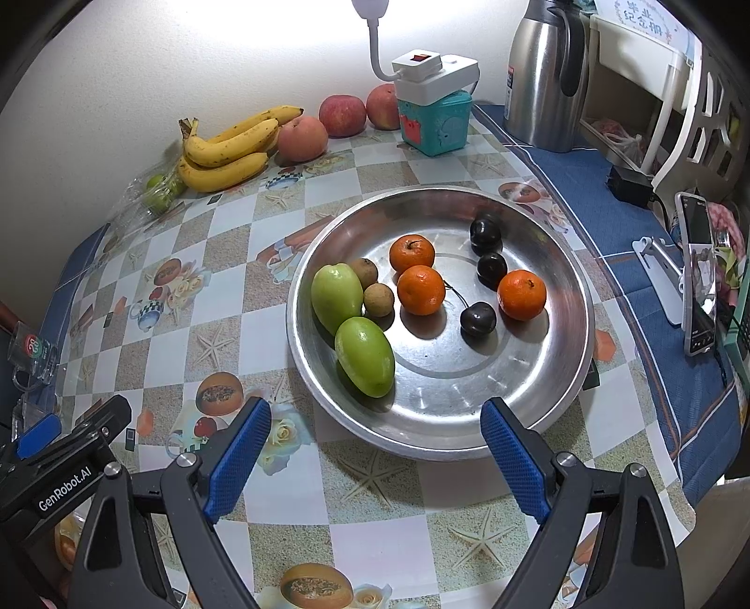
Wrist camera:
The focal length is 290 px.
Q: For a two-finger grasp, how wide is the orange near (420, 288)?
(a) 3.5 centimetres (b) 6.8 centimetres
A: a
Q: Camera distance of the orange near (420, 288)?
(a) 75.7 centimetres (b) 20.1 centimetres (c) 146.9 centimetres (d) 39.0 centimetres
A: b
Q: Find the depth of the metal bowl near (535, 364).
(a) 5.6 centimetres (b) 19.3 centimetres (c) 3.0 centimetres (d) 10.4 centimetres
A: b
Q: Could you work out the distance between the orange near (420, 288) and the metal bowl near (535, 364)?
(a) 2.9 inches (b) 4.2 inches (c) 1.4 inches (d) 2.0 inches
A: b
